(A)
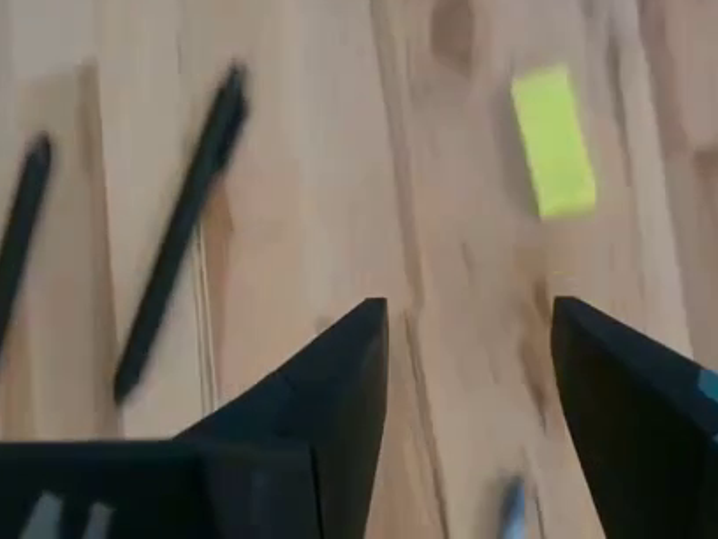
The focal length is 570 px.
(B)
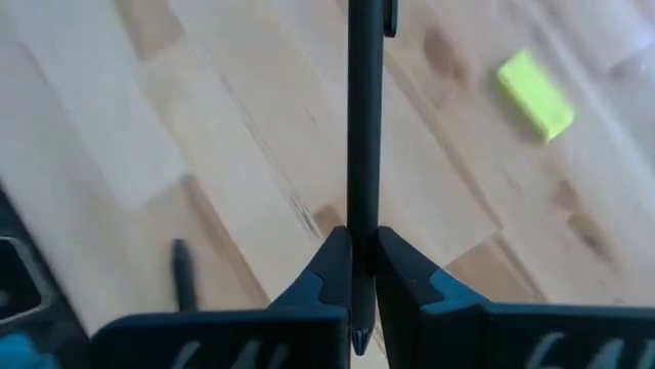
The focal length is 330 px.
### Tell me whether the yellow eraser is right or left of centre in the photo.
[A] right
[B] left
[A]

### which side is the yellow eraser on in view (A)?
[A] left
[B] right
[B]

